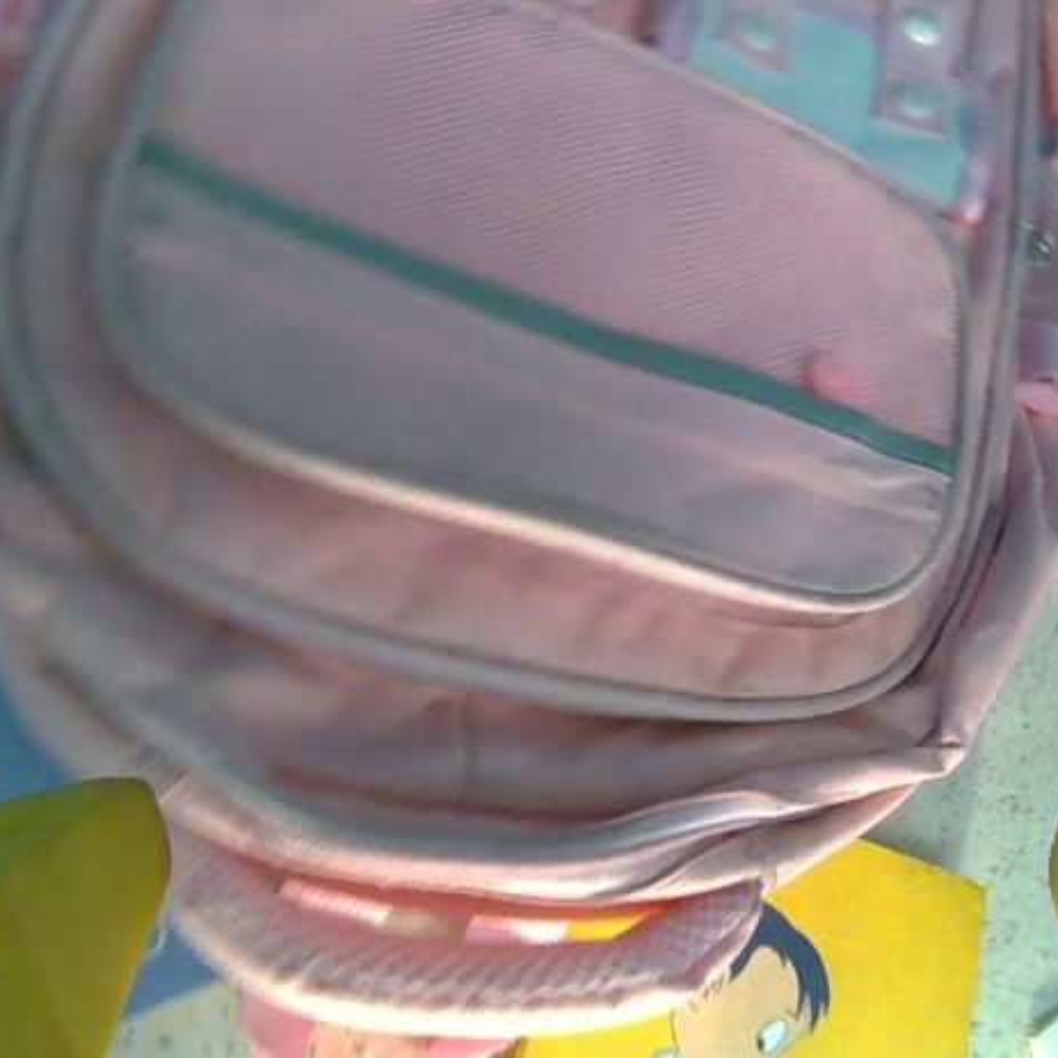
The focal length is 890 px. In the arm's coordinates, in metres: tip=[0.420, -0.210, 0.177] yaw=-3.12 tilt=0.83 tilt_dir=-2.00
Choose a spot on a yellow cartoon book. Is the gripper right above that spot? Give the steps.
Yellow cartoon book: pixel (860, 960)
Going straight down, the gripper lands at: (398, 786)
Error right in the picture ≈ 0.155 m
Error up in the picture ≈ -0.056 m
Picture right, in the arm's axes = (cos(yaw), sin(yaw)) = (cos(-3.12), sin(-3.12)) = (-1.000, -0.022)
Picture up, in the arm's axes = (-sin(yaw), cos(yaw)) = (0.022, -1.000)
Move = error right * picture right + error up * picture up = 0.155 * (-1.000, -0.022) + (-0.056) * (0.022, -1.000) = (-0.156, 0.053) m
Goal = tip + move = (0.420, -0.210) + (-0.156, 0.053) = (0.264, -0.157) m
Length of the move = sqrt((-0.156)^2 + 0.053^2) = 0.165 m
Lined up (within 0.02 m)? 0.165 >= 0.02, so no
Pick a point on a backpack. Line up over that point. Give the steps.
Backpack: pixel (499, 407)
Going straight down, the gripper lands at: (398, 786)
Error right in the picture ≈ 0.015 m
Error up in the picture ≈ 0.081 m
Picture right, in the arm's axes = (cos(yaw), sin(yaw)) = (cos(-3.12), sin(-3.12)) = (-1.000, -0.022)
Picture up, in the arm's axes = (-sin(yaw), cos(yaw)) = (0.022, -1.000)
Move = error right * picture right + error up * picture up = 0.015 * (-1.000, -0.022) + 0.081 * (0.022, -1.000) = (-0.013, -0.081) m
Goal = tip + move = (0.420, -0.210) + (-0.013, -0.081) = (0.407, -0.291) m
Length of the move = sqrt((-0.013)^2 + (-0.081)^2) = 0.082 m
Lined up to begin with (within 0.02 m)? 0.082 >= 0.02, so no
